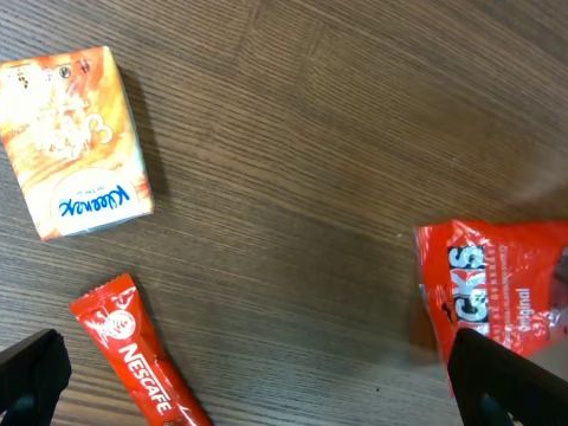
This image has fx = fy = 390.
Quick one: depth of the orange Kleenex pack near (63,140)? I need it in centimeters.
~15.4 centimeters.

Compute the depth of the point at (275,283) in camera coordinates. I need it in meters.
~0.227 meters.

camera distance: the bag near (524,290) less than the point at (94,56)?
Nope.

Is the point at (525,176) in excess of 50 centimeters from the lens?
Nope.

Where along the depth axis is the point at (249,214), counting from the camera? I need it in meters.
~0.214 meters.

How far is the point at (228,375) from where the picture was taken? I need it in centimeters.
~22.8 centimeters.

